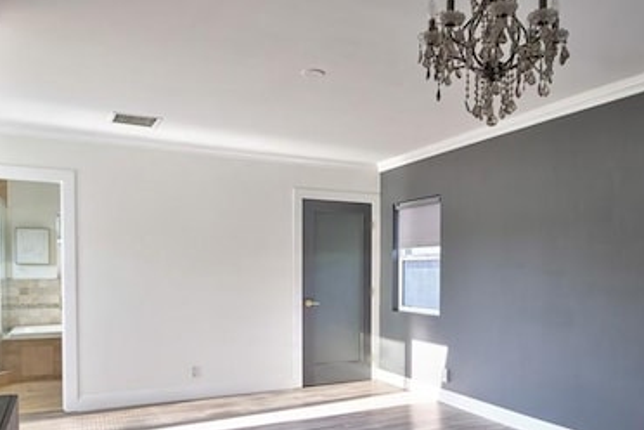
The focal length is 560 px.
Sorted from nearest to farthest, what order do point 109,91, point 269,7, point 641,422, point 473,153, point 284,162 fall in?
point 269,7, point 641,422, point 109,91, point 473,153, point 284,162

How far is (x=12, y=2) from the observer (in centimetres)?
290

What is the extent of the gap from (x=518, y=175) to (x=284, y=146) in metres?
2.40

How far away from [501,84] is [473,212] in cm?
283

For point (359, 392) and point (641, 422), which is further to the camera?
point (359, 392)

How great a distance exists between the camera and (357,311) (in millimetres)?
6536

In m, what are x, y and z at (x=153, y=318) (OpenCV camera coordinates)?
(-1.60, 1.01, 5.67)

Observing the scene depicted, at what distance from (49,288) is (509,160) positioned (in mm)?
6001

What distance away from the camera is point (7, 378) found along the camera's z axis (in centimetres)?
666

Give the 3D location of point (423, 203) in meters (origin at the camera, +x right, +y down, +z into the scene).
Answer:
(1.09, -0.12, 5.91)

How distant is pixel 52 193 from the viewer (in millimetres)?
7641

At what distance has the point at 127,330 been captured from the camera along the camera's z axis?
219 inches

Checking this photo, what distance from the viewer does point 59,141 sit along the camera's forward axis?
18.0 feet

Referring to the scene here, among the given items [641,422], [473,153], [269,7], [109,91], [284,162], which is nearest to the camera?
[269,7]

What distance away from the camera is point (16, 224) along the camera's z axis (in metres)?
7.54

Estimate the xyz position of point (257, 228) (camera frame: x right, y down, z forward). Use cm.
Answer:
(-66, 15, 613)

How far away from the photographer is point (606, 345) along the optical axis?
11.7ft

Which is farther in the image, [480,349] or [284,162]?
[284,162]

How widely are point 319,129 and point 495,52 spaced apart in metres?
3.01

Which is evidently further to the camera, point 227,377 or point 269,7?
point 227,377

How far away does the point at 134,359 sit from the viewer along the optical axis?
5.56 metres

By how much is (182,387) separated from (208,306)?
0.83 metres

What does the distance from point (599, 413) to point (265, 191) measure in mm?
3965
